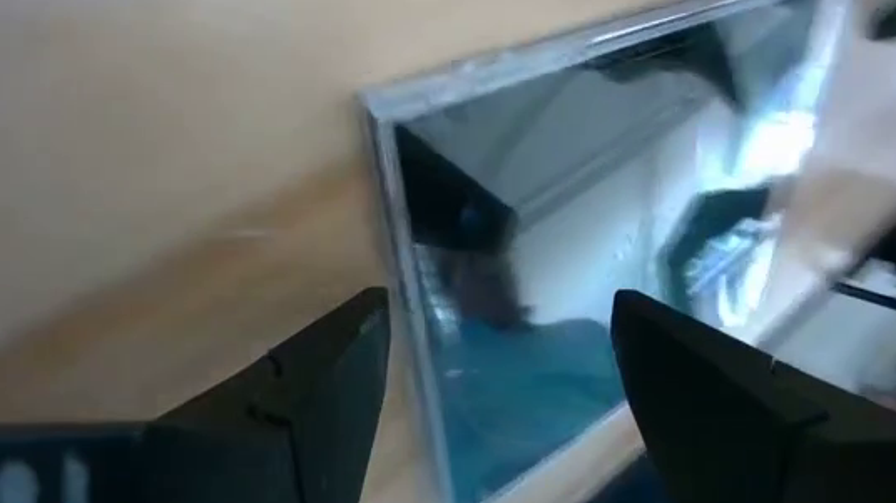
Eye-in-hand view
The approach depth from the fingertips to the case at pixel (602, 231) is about 32 mm.
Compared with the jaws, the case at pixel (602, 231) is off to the right.
